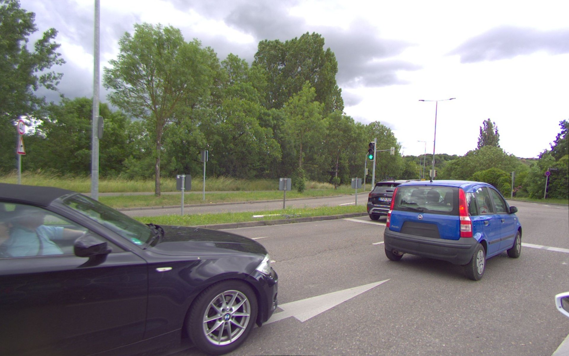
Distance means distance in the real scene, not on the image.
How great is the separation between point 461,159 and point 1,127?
8180cm

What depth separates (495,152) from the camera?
5517cm

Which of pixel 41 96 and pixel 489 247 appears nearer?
pixel 489 247

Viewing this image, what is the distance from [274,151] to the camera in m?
31.2

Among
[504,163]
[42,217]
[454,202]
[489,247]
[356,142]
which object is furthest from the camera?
[504,163]

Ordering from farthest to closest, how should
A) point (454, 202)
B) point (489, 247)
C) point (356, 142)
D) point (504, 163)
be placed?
1. point (504, 163)
2. point (356, 142)
3. point (489, 247)
4. point (454, 202)

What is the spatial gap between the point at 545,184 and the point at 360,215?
88.8ft

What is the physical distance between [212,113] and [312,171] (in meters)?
39.6

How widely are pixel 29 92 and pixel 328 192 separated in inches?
1409

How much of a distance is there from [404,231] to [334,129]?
29010mm

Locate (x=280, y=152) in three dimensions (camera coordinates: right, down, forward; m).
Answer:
(-0.76, -3.29, 35.82)

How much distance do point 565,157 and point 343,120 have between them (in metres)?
20.8

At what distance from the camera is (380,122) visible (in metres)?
49.9

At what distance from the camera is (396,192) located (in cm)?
520

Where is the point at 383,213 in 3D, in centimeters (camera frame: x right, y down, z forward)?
(180, 59, 543)

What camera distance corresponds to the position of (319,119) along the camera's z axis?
24292 millimetres

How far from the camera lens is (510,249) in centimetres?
584

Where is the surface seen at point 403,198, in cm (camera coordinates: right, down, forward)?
(204, 31, 508)

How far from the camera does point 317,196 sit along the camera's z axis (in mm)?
23727

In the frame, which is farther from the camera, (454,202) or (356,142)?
(356,142)

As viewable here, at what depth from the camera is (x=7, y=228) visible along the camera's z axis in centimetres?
259

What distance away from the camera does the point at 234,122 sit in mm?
31975

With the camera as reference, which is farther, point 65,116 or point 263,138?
point 65,116
